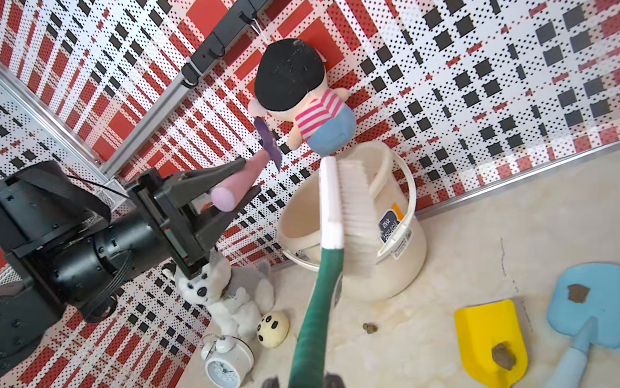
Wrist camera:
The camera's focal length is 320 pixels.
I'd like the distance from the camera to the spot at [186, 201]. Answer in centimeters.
29.0
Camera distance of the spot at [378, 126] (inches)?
23.9
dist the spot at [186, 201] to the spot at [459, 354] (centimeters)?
35.7
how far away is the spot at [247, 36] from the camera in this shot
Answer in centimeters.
56.3
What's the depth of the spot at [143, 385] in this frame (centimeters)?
73.9
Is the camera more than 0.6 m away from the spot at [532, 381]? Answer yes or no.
no
